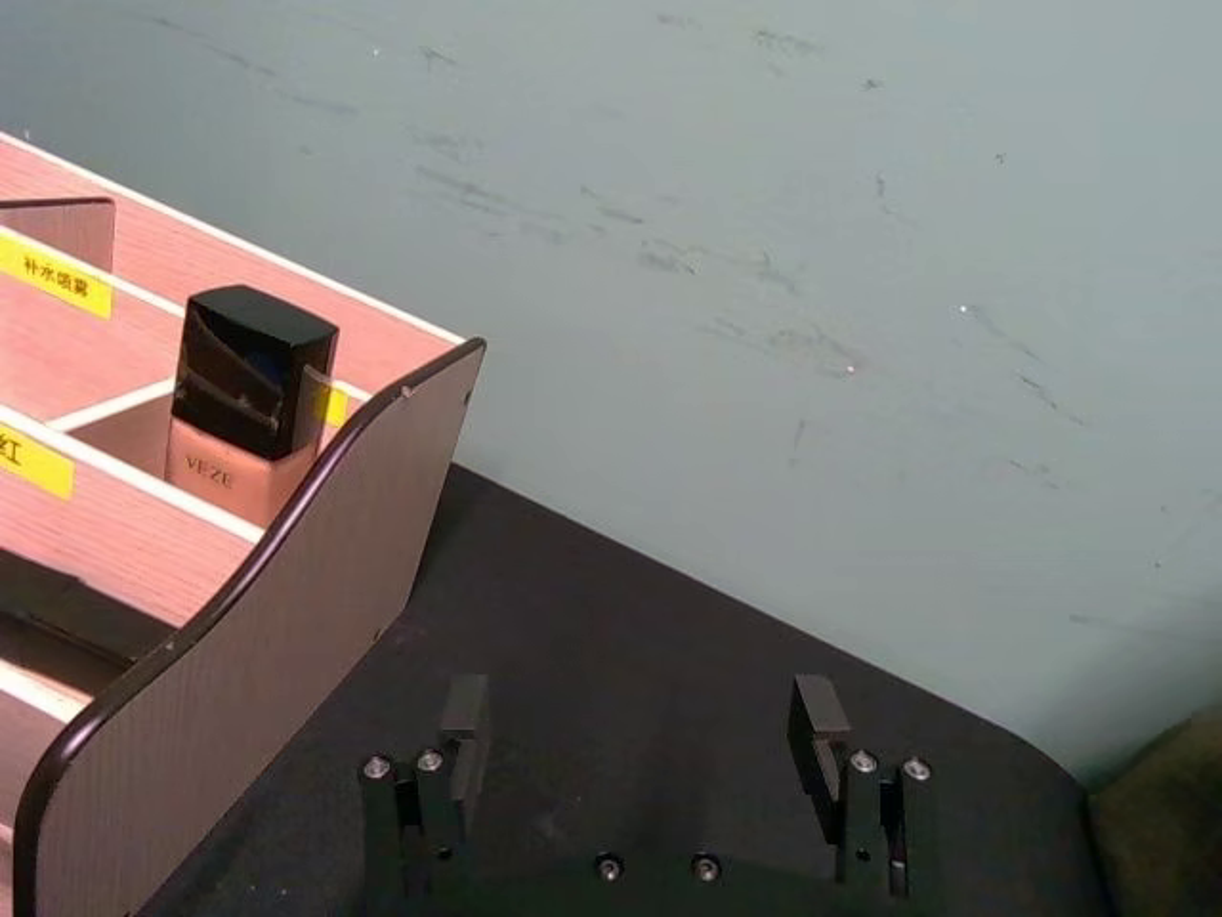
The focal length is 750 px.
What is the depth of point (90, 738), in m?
0.150
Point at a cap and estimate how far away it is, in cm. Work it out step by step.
Location: (256, 354)
Edges: (241, 447), (266, 294)
Span in the image = √((266 - 241)² + (447 - 294)²) = 155 px
Physical span ≈ 4.8 cm
Depth = focal length · physical span / span in the image = 750 · 4.8 / 155 = 23.2 cm
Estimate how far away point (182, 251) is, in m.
0.304
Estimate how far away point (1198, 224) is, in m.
0.348
